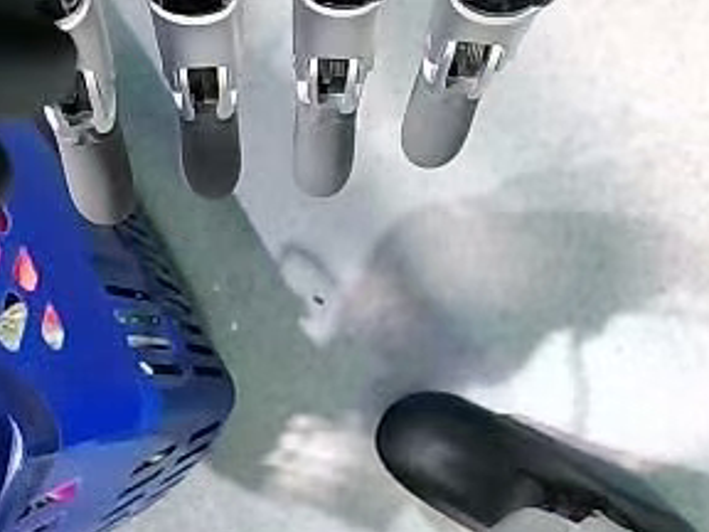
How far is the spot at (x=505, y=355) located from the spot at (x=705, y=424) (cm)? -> 13.0
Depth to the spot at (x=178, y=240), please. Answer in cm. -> 61.4
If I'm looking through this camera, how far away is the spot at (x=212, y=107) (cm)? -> 16.1
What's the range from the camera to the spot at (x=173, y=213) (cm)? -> 61.7
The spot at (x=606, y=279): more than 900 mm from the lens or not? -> nope
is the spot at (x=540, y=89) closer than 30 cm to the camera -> nope
